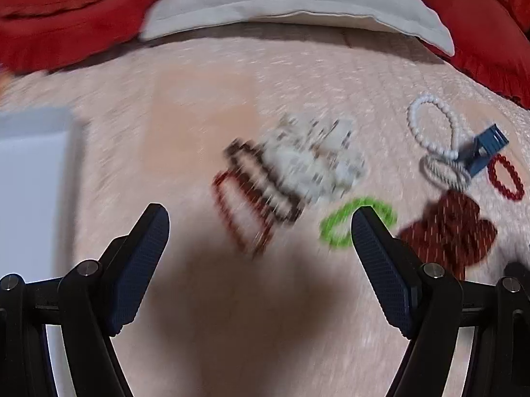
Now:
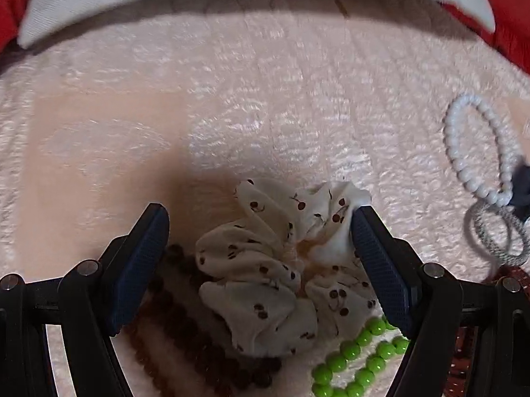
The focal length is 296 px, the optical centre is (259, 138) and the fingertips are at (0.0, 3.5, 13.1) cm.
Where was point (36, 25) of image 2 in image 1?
[159, 28]
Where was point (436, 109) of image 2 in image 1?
[404, 101]
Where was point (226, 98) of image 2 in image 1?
[276, 83]
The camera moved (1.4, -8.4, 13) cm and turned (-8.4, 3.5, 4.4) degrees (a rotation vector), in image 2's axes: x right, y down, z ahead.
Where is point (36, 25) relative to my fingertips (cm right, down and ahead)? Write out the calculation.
In image 1: (159, 28)
Lens distortion: too large to triangulate
Depth ≈ 16.4 cm
Right of the camera ≈ -16.8 cm
Down from the camera ≈ -8.5 cm
From the fingertips = (right, down, depth) − fingertips = (-16.8, -8.5, 16.4) − (0.0, 3.5, 13.1) = (-16.8, -12.0, 3.3) cm
Between the fingers? no
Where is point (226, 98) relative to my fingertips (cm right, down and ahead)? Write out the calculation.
In image 1: (276, 83)
Lens distortion: small
Corrected for the turn = (276, 83) rotated by (8.4, -3.5, -4.4) degrees = (252, 36)
Disparity in y = 36 − 98 = -62 px
Pixels from centre = 36 − 138 = -102 px
Depth = (focal length × move down − pixels from centre × move ahead) ÷ disparity = (296 × (-8.4) − (-102) × 13) ÷ (-62) = (-2486.4 − (-1326)) ÷ (-62) = -1160.4 ÷ (-62) = 18.7 cm
Right of the camera = (x − centre x) × depth ÷ focal length = (226 − 259) × 18.7 ÷ 296 = -2.1 cm
Down from the camera = (y − centre y) × depth ÷ focal length = (98 − 138) × 18.7 ÷ 296 = -2.5 cm
From the fingertips = (right, down, depth) − fingertips = (-2.1, -2.5, 18.7) − (0.0, 3.5, 13.1) = (-2.1, -6.0, 5.6) cm
Between the fingers? no
